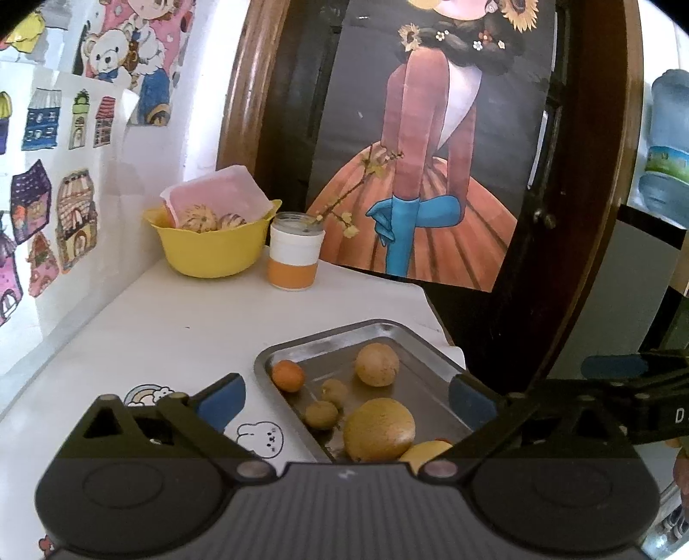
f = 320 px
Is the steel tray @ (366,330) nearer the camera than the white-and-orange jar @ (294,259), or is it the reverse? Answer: The steel tray.
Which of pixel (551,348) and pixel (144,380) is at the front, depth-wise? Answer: Pixel (144,380).
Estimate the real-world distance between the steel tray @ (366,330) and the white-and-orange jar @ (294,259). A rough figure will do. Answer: 0.15 meters.
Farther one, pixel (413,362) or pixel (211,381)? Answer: Pixel (413,362).
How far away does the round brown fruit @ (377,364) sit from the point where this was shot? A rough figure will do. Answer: 0.31 meters.
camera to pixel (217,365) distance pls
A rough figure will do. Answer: 0.31 meters.
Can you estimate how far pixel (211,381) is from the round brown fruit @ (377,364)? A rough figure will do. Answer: 0.17 meters.
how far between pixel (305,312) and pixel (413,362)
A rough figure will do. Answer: 0.17 meters.
